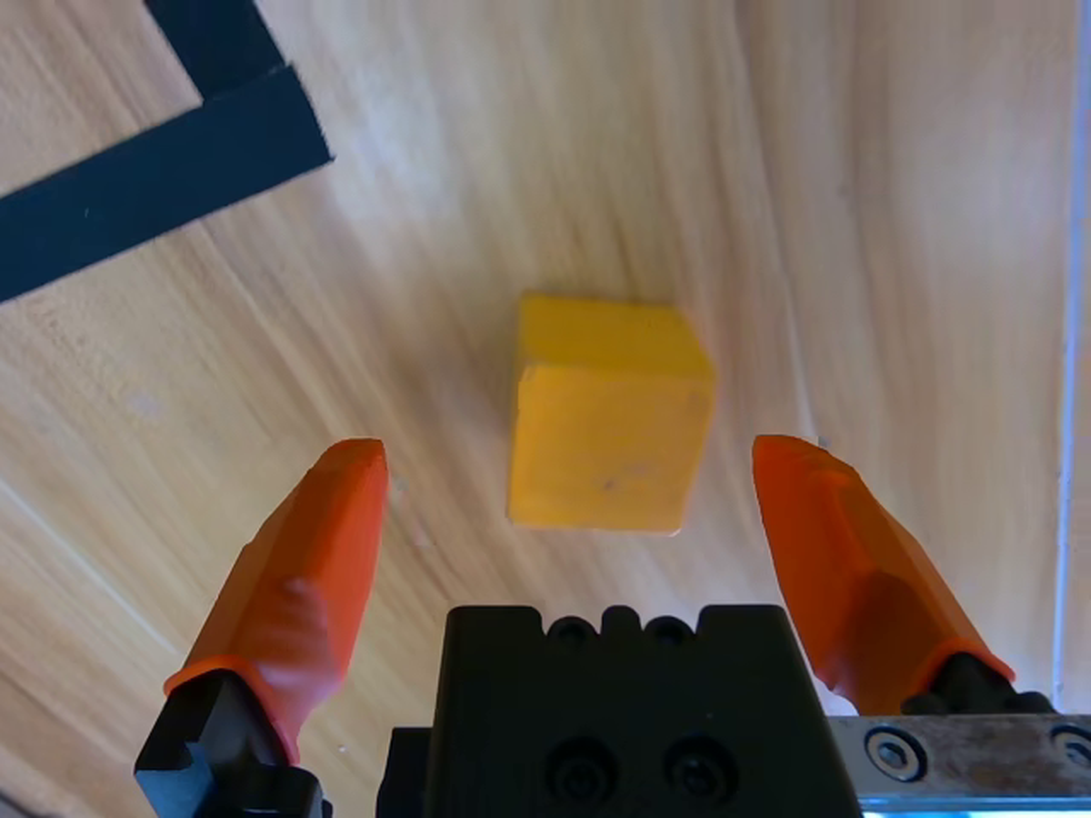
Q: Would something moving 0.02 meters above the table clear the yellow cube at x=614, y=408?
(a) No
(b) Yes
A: (a) No
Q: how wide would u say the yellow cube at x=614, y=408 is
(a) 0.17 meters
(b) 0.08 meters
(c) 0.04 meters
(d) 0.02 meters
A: (c) 0.04 meters
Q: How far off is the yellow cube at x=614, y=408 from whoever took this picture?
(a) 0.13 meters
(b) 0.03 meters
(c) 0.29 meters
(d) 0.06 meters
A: (a) 0.13 meters
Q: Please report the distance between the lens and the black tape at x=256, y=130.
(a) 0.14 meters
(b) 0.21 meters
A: (a) 0.14 meters
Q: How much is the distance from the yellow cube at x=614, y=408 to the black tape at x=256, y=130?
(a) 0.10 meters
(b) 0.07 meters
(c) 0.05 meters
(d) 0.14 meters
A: (a) 0.10 meters
